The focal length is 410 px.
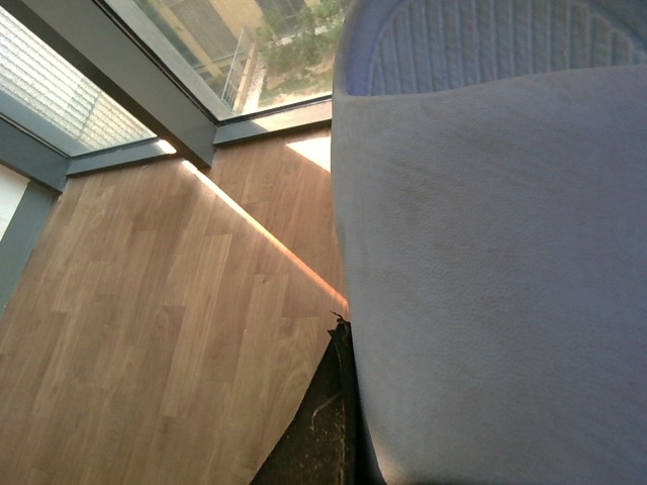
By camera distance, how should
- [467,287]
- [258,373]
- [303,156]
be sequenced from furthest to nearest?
[303,156] > [258,373] > [467,287]

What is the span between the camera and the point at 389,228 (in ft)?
0.236

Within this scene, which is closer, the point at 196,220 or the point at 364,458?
the point at 364,458

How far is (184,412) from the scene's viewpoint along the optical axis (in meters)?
0.870

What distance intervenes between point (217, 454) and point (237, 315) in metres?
0.287

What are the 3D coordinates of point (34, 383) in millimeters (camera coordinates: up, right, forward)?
(-382, -813, 1126)

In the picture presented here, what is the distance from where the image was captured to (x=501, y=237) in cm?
6.7

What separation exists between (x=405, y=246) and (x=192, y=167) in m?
1.318

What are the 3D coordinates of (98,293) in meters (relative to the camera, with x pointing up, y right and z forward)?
(-0.135, -0.668, 1.192)

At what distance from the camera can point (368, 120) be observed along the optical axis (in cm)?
8.0

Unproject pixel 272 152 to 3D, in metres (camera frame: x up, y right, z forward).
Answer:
(0.276, -0.145, 1.159)

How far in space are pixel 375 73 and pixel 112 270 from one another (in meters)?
1.300

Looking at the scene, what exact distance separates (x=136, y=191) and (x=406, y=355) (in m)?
1.456

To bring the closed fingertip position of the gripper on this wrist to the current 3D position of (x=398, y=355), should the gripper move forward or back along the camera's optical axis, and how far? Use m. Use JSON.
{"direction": "back", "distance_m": 0.032}

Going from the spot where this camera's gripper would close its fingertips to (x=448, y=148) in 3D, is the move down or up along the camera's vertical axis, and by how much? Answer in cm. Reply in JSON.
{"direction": "up", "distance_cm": 3.9}

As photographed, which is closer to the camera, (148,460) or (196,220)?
(148,460)

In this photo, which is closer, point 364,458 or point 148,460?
point 364,458

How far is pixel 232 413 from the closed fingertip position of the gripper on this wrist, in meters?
0.806

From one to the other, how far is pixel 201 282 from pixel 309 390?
1008mm

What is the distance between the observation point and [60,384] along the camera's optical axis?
1.081 m

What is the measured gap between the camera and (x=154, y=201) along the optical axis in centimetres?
129.0

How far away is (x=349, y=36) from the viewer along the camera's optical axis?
8.9 centimetres

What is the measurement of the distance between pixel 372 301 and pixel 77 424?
1183mm

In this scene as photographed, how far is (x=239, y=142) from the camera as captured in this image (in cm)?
121.6

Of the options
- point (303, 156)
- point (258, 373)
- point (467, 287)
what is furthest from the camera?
point (303, 156)

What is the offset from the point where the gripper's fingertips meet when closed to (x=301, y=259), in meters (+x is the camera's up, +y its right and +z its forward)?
(-0.004, -0.058, 0.823)

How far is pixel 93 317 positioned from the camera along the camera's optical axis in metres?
1.152
